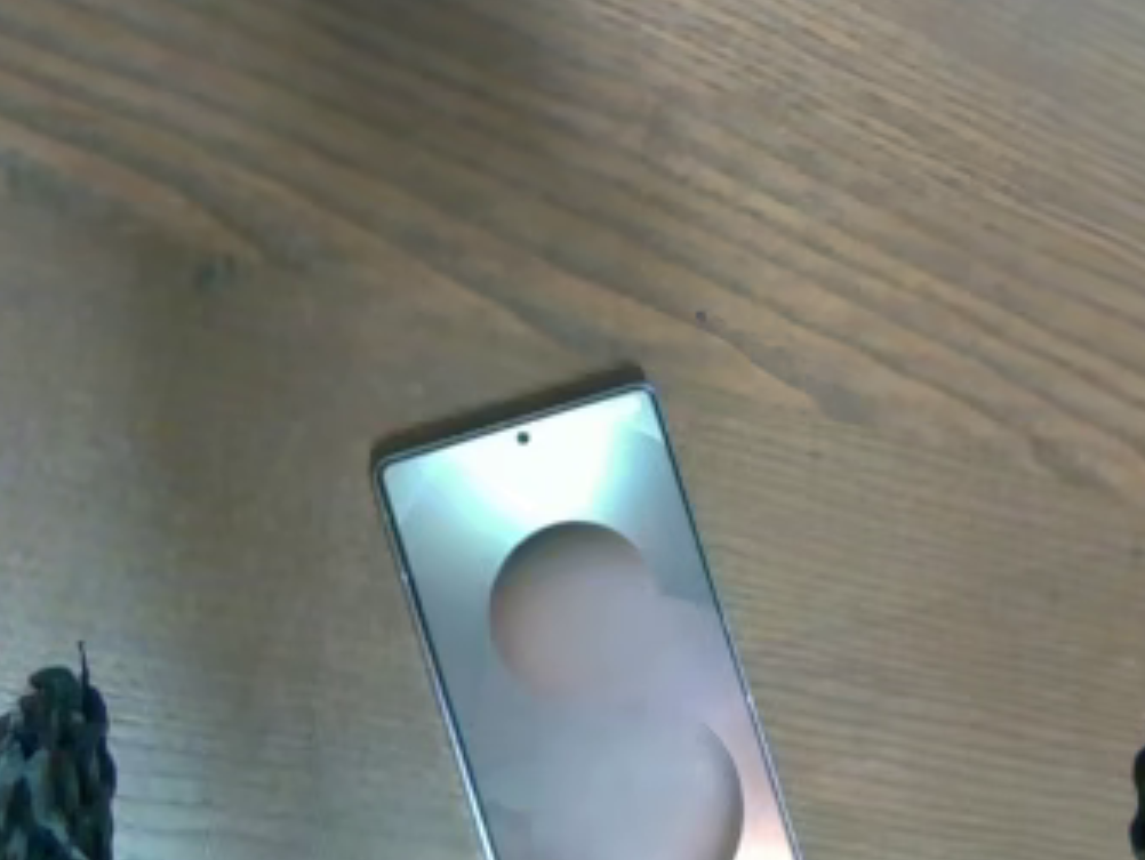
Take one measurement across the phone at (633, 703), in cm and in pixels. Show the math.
Real span ≈ 7.7 cm
Edges: (456, 758), (738, 671)
Span in pixels = √((738 − 456)² + (758 − 671)²) = 295 px
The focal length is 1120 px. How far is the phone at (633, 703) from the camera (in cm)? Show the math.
Depth = focal length × real span ÷ span in pixels = 1120 × 7.7 ÷ 295 = 29.2 cm
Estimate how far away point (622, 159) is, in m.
0.32
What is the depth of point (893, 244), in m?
0.35
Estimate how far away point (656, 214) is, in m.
0.32
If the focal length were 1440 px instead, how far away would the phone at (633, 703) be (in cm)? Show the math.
Depth = focal length × real span ÷ span in pixels = 1440 × 7.7 ÷ 295 = 37.6 cm
